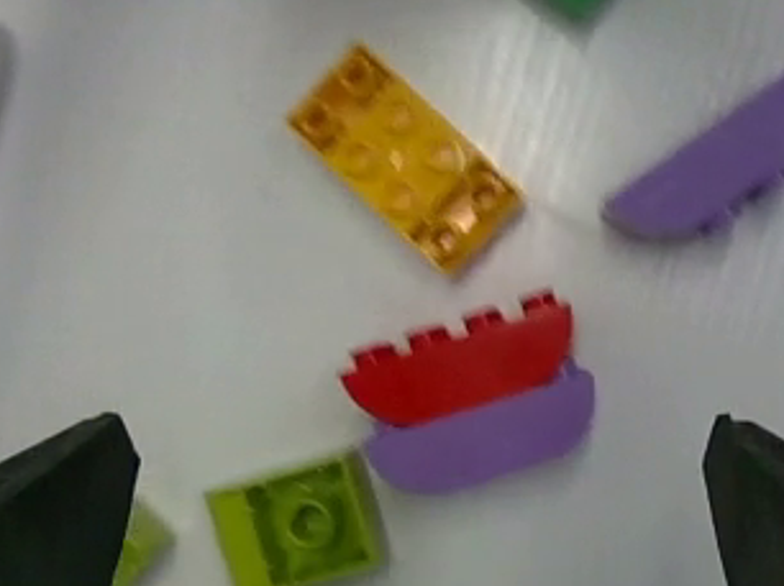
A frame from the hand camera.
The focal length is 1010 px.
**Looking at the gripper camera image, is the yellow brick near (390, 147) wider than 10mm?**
yep

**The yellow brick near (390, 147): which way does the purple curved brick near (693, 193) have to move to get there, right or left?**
left

